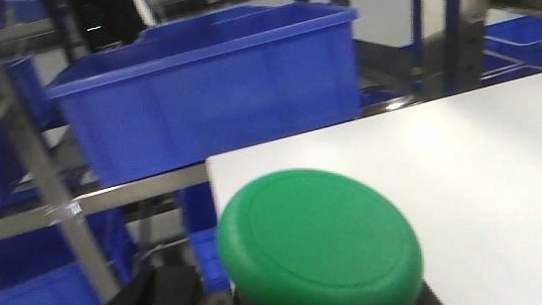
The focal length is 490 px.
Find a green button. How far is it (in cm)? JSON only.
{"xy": [317, 248], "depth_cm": 8.7}
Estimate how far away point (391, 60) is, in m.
0.99
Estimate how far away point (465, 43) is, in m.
0.83
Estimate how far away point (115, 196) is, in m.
0.76
